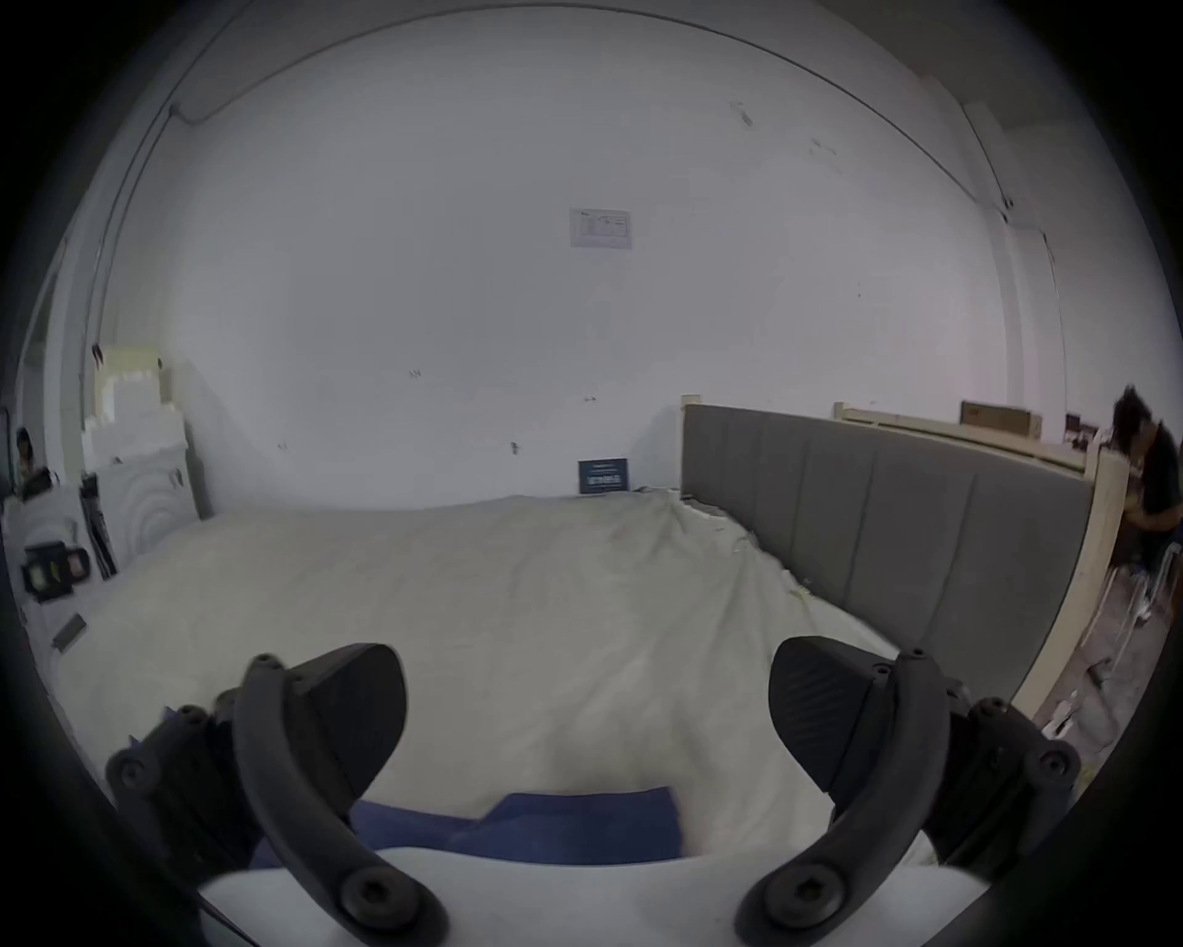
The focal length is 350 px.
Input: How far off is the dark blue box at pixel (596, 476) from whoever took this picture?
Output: around 1250 mm
